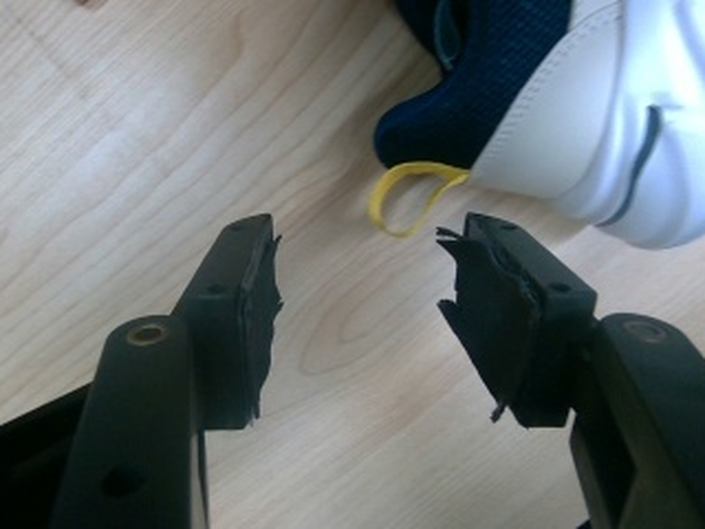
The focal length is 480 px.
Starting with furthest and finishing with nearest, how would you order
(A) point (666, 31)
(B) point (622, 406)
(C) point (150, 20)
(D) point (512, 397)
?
(C) point (150, 20) > (A) point (666, 31) > (D) point (512, 397) > (B) point (622, 406)

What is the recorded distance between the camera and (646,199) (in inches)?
5.40

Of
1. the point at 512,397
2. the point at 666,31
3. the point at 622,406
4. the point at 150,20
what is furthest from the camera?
the point at 150,20

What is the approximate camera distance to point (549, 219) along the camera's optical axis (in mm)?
200

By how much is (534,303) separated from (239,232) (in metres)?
0.066

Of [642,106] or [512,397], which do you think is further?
[642,106]

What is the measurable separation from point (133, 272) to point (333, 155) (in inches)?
3.91

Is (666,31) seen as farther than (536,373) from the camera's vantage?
Yes

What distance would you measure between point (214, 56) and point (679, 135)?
0.166 m

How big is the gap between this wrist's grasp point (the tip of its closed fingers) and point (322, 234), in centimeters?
9.4

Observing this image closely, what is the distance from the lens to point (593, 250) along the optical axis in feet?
0.660

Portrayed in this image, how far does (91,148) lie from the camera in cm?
19.8

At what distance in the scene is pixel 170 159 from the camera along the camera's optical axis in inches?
7.82

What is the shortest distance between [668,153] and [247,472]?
0.641 ft

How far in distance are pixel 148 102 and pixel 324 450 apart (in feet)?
0.546

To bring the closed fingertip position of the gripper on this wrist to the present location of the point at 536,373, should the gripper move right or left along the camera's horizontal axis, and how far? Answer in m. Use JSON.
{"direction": "right", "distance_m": 0.031}

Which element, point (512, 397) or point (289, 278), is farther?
point (289, 278)

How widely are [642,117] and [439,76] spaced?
88 millimetres

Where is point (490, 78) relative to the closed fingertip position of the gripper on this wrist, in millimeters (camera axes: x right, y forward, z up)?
(37, 25, 47)

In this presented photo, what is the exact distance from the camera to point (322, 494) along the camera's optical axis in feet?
0.688

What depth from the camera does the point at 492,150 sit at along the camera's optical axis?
0.143 metres

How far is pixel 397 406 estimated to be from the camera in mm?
207

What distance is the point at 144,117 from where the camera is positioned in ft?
0.647

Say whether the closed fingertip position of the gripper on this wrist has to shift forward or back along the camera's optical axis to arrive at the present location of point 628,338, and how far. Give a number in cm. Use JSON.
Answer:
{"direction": "back", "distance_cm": 3.4}

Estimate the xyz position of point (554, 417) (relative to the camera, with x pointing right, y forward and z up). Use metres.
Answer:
(0.036, 0.087, -0.028)

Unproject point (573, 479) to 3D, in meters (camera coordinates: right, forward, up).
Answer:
(0.096, 0.209, -0.093)

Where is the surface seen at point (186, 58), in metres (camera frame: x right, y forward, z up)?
(-0.069, 0.195, 0.085)
